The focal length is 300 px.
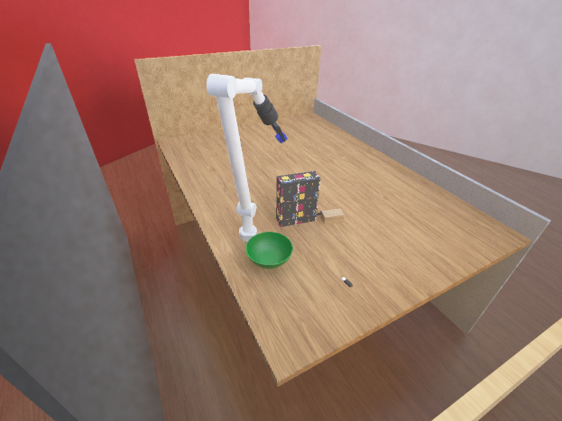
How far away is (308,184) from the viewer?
118.0 centimetres

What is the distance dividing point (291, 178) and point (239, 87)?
41.1 cm

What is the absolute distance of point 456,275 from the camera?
3.555ft

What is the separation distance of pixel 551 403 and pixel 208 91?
1.97m

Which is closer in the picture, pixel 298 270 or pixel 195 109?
pixel 298 270

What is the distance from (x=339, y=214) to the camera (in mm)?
1289

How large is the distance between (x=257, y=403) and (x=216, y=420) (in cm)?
18.9

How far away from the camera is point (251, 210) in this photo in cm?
110.9

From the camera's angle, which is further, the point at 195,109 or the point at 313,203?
the point at 195,109

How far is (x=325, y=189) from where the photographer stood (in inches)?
59.30

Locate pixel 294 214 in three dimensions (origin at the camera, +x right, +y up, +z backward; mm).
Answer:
(57, -14, -1251)

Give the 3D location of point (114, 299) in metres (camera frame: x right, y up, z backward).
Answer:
(-0.566, -0.303, -1.030)

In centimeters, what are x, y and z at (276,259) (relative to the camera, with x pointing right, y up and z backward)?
(-1.6, -18.0, -112.3)

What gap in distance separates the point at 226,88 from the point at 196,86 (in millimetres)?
1246

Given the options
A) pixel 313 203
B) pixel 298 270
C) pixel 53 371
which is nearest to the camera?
pixel 53 371

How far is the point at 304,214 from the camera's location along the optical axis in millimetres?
1267

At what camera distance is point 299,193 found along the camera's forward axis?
1.19 metres

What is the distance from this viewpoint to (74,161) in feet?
3.61

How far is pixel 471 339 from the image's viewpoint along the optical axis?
64.50 inches

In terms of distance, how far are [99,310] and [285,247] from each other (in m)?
0.61

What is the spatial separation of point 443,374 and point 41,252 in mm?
1715

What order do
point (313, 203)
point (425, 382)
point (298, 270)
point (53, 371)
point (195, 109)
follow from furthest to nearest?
point (195, 109), point (425, 382), point (313, 203), point (298, 270), point (53, 371)
